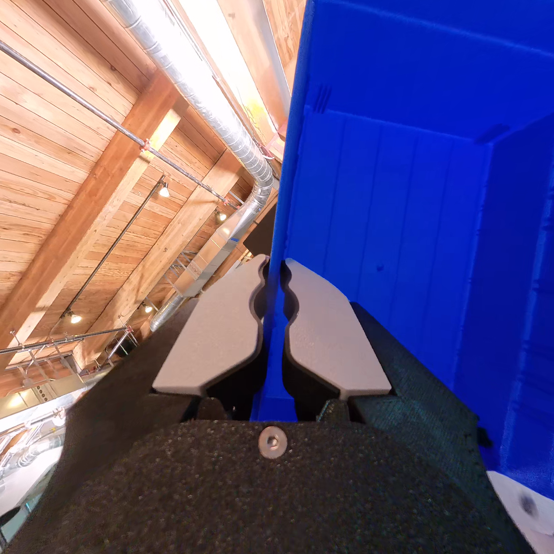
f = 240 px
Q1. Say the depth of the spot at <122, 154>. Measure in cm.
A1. 221 centimetres

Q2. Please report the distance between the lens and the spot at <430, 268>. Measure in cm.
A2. 22 centimetres

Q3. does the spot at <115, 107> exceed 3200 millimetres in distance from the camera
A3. No

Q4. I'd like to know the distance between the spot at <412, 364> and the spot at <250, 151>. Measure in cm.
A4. 278 centimetres

